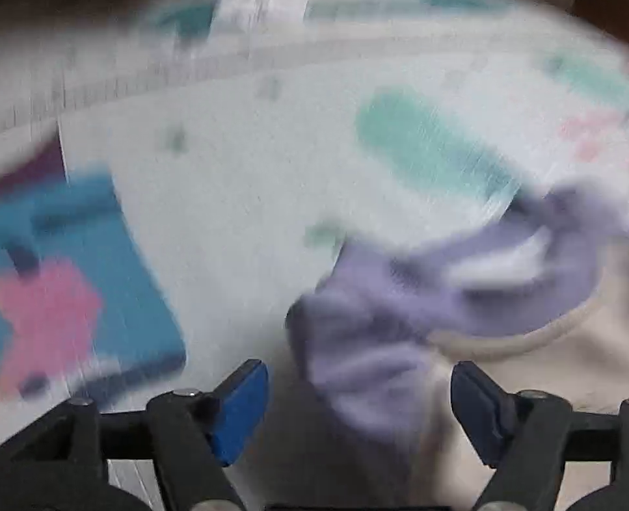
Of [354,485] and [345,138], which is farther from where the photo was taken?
[345,138]

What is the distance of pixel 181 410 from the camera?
0.302 ft

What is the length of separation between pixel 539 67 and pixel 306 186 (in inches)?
18.29

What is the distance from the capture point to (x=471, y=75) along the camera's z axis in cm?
50.4

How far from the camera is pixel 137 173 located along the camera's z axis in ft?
1.006

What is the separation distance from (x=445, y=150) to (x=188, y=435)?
329 millimetres

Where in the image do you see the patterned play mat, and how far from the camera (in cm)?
[240,179], 30.9 cm

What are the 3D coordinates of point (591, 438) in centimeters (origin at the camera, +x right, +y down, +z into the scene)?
(5.4, 3.7, 8.0)

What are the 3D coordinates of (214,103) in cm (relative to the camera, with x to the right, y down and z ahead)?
(-8.6, -12.8, 39.0)

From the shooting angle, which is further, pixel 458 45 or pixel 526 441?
pixel 458 45

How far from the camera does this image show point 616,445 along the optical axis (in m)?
0.073

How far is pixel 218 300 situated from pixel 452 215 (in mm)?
157

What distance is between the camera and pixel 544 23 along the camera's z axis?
0.835m

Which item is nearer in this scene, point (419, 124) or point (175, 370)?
point (175, 370)

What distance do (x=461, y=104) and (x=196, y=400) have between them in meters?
0.413

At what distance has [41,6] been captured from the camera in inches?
24.67

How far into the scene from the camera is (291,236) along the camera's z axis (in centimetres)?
27.3

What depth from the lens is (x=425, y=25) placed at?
650 mm
